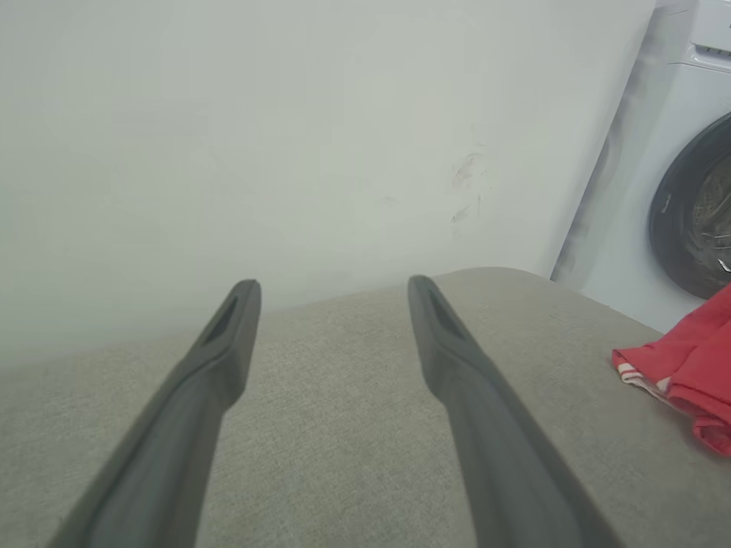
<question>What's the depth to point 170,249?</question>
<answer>45.4cm</answer>
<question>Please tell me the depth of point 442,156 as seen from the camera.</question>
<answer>66.6cm</answer>
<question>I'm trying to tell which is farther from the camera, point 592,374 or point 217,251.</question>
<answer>point 217,251</answer>
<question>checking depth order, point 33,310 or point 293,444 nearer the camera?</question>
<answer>point 293,444</answer>
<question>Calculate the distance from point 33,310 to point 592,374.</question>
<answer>57.9cm</answer>
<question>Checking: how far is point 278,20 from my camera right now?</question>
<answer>42.1cm</answer>
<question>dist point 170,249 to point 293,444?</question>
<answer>32.7cm</answer>
